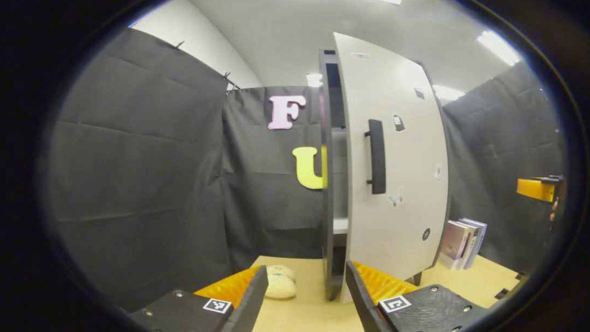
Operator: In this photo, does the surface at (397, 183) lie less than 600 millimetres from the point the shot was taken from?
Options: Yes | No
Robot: Yes
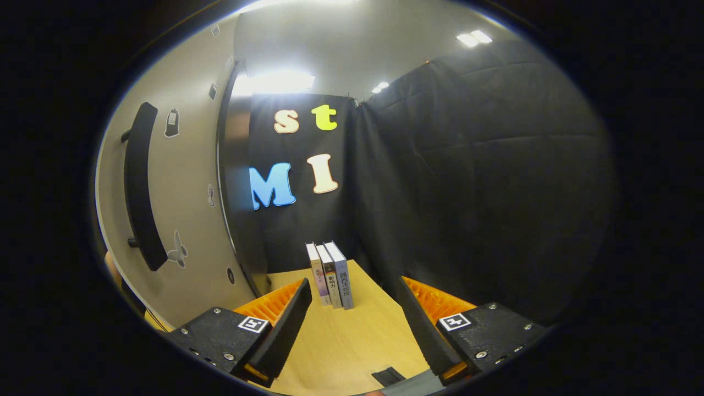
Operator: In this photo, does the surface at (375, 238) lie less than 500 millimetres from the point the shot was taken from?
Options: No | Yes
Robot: No
